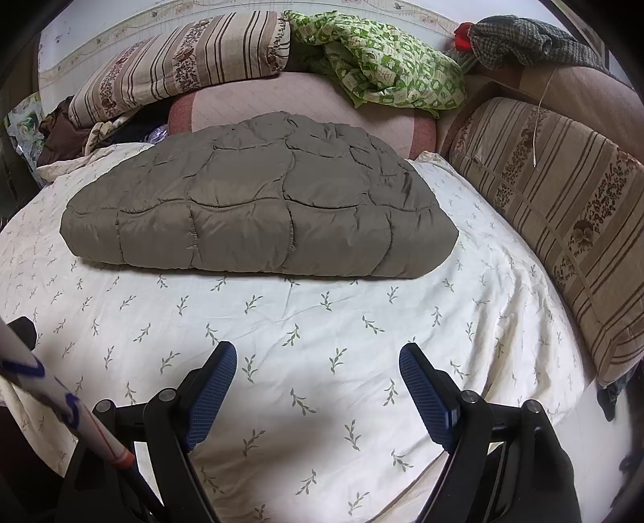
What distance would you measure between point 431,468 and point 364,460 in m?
0.063

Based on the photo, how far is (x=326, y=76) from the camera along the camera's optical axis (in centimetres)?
54.3

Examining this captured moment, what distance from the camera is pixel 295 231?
0.228 m

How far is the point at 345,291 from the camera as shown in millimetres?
276

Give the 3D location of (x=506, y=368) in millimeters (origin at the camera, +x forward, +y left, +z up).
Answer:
(186, -190, -92)

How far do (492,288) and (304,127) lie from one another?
368mm

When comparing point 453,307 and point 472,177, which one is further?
point 472,177

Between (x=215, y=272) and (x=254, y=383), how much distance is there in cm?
14.3

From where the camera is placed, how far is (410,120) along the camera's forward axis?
570mm

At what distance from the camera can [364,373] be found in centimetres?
20.8

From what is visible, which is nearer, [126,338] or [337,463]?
[337,463]

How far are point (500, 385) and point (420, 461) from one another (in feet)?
0.347

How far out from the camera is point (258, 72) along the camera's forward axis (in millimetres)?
481

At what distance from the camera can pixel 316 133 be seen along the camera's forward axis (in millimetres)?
343

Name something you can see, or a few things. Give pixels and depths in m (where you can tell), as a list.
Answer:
- sheet (322, 322): 0.244 m
- striped cushion (564, 209)

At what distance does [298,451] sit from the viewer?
156 mm

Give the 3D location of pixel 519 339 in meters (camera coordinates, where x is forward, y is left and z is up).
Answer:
(0.207, -0.228, -0.070)

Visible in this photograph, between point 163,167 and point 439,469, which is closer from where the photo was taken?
point 439,469
